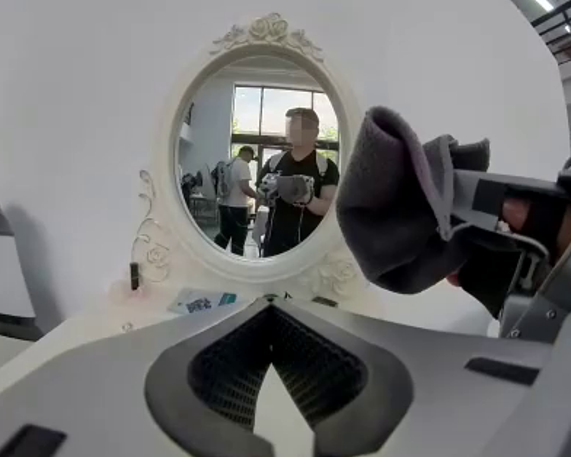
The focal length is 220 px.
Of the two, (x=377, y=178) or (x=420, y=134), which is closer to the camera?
(x=377, y=178)

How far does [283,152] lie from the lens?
0.545 metres

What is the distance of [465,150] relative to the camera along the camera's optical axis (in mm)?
124

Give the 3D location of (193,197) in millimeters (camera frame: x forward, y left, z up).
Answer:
(543, 243, 79)

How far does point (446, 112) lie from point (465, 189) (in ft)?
2.012

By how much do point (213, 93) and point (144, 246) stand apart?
45.3 centimetres

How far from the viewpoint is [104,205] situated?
49.7 cm

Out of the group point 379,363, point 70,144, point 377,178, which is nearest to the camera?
point 379,363

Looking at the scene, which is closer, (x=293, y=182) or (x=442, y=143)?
(x=442, y=143)

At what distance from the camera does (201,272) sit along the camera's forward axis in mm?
560

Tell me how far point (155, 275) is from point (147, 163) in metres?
0.300

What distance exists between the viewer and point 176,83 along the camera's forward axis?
1.451 feet

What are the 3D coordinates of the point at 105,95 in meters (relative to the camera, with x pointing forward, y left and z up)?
(0.428, 0.503, 0.358)

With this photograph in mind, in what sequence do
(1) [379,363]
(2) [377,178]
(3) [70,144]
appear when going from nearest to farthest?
(1) [379,363] < (2) [377,178] < (3) [70,144]

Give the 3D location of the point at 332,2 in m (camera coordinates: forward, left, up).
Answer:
(0.420, -0.148, 0.626)

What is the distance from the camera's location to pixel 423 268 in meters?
0.146

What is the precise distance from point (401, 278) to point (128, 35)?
82.6 centimetres

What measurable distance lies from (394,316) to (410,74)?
70.7 cm

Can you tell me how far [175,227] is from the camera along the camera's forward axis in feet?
1.713

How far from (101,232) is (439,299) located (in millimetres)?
1051

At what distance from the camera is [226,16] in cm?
40.9

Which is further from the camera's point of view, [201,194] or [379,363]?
[201,194]

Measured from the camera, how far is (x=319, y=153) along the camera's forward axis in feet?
1.793
